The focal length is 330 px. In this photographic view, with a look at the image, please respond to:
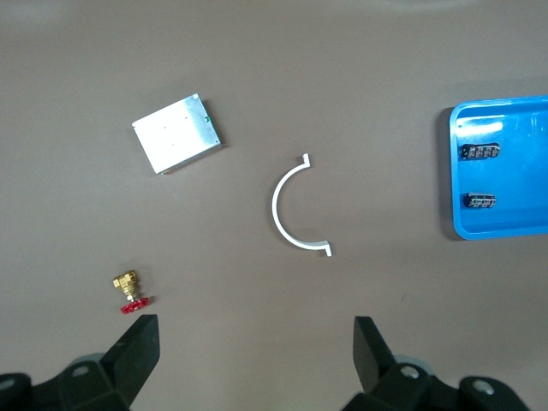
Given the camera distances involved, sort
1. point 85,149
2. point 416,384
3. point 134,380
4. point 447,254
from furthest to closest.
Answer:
point 447,254 > point 85,149 > point 134,380 > point 416,384

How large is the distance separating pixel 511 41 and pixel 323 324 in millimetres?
672

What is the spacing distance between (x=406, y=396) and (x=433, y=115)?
66.6cm

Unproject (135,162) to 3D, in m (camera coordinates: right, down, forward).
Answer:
(-0.270, -0.090, 0.633)

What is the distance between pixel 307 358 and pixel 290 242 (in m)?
0.241

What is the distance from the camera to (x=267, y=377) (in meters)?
0.673

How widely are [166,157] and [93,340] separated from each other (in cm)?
39.5

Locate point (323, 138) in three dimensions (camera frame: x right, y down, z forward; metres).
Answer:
(0.090, -0.138, 0.644)

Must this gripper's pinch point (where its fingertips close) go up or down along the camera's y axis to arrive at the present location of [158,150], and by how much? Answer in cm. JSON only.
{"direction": "up", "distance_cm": 16.8}

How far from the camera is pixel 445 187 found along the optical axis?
662mm

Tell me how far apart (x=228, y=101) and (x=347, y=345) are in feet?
1.773

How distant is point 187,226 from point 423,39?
58.4 centimetres

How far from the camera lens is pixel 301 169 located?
0.647 metres

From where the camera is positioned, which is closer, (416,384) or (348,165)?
(416,384)

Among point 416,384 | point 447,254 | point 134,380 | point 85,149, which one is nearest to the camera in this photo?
point 416,384

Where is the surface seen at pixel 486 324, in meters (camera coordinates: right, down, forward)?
(0.437, 0.239, 0.685)

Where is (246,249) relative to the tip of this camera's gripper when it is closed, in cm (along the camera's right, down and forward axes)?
(-5.0, 1.7, 48.9)

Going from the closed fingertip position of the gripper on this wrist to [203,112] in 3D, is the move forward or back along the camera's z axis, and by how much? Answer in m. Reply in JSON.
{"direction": "forward", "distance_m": 0.430}

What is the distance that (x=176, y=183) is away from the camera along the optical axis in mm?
639

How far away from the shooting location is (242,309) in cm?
66.1

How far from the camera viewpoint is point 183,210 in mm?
643

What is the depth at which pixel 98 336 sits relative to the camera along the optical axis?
65.3cm

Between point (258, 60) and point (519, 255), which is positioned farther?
point (519, 255)

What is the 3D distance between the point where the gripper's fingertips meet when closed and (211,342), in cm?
55.3

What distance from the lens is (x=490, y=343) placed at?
2.256ft

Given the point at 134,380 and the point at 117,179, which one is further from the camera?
the point at 117,179

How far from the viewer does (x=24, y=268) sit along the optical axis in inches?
25.11
